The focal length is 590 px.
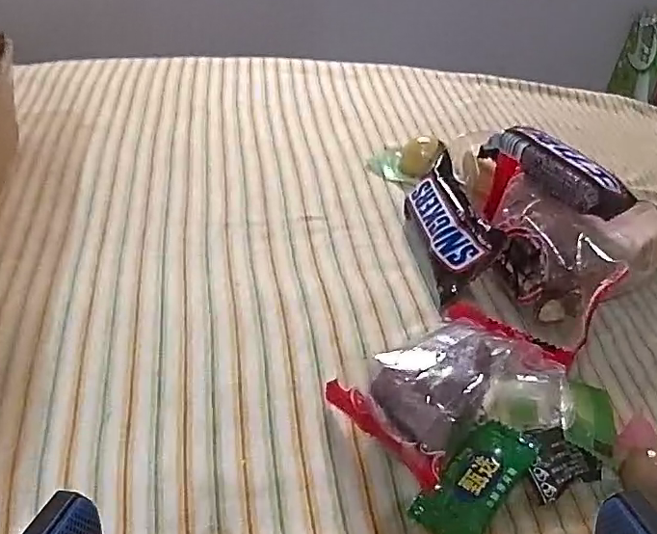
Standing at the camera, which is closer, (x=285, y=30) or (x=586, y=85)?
(x=285, y=30)

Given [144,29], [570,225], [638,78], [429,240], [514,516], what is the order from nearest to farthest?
[514,516], [570,225], [429,240], [144,29], [638,78]

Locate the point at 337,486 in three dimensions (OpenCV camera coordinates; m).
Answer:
(0.003, 0.066, 0.170)

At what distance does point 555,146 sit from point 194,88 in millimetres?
218

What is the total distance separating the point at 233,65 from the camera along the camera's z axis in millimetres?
384

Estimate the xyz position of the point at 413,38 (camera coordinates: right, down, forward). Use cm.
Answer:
(12.5, -34.6, 84.2)

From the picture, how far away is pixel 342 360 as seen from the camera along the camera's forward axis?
0.682 feet

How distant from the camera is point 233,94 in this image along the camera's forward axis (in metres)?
0.352

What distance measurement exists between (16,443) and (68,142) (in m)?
0.183

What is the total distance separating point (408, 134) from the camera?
1.148 feet

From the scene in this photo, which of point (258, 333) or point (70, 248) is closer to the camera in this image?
point (258, 333)

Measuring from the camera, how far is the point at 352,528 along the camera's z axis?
0.160m

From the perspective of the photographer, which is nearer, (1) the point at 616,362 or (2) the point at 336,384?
(2) the point at 336,384

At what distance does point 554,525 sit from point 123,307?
0.555 feet

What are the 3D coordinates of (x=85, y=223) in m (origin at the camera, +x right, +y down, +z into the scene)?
(-0.107, -0.021, 0.247)

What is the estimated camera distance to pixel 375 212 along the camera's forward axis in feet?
0.925

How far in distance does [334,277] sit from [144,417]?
0.099 meters

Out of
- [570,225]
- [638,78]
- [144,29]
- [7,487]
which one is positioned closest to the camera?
[7,487]

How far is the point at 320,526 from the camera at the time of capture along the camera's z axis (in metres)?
0.159

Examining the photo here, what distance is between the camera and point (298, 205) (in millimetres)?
277

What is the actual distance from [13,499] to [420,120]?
310mm

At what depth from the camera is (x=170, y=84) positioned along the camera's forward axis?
0.355 meters

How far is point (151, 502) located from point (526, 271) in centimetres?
16.2
